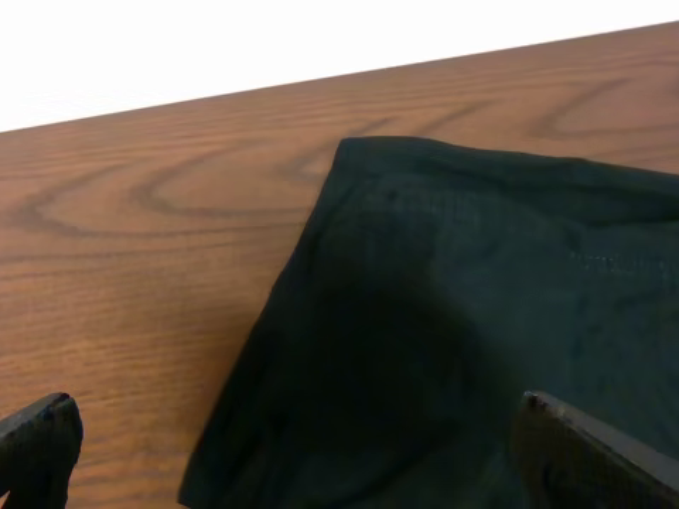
**Question:** Any idea how far the spot at [101, 392] is from the spot at [252, 173] (cm)?
**Answer:** 18.2 centimetres.

**Question:** Not the pixel distance, the real one: how far is the spot at [190, 85] from the spot at [577, 420] (cm)?
**Answer:** 38.2 centimetres.

**Question:** For the spot at [309, 226] and the spot at [577, 420], how much farther from the camera is the first (cm)?
**Answer:** 23.3 centimetres.

**Question:** Can you tell me which is farther away, the spot at [101, 392] or the spot at [190, 85]?
**Answer:** The spot at [190, 85].

